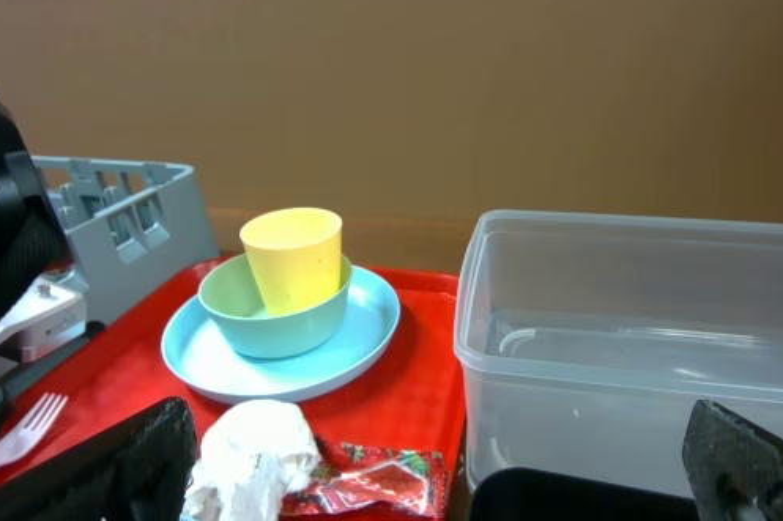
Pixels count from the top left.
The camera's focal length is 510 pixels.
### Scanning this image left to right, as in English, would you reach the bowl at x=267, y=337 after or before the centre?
before

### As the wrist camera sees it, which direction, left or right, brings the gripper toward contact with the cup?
left

